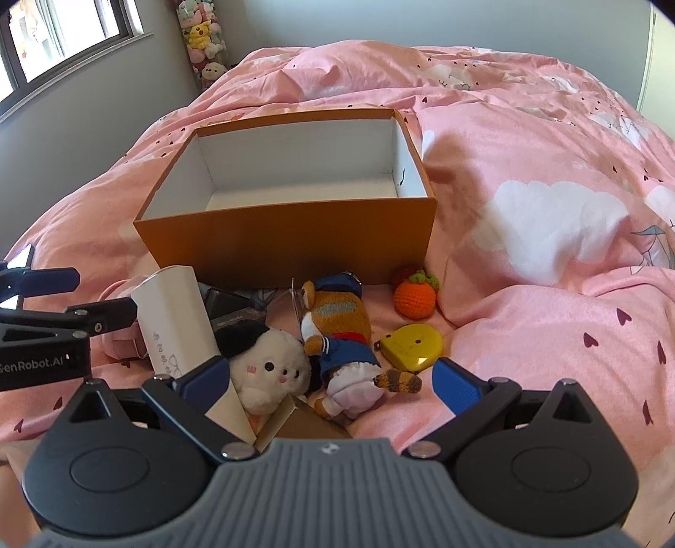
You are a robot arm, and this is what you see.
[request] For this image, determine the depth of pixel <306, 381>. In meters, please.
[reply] ~0.260 meters
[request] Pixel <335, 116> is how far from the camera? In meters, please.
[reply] ~0.390 meters
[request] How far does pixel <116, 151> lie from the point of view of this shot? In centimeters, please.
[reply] ~129.4 centimeters
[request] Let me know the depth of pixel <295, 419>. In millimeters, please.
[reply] ~227 millimeters
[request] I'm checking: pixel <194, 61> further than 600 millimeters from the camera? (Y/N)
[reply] Y
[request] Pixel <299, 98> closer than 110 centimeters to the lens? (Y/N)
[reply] Y
